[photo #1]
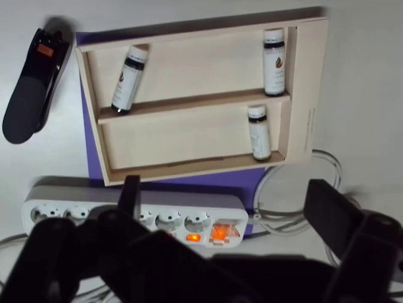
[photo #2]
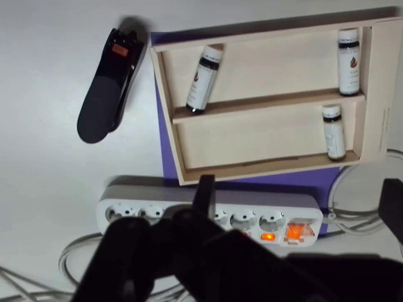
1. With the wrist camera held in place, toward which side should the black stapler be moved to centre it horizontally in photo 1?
right
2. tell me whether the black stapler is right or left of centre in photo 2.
left
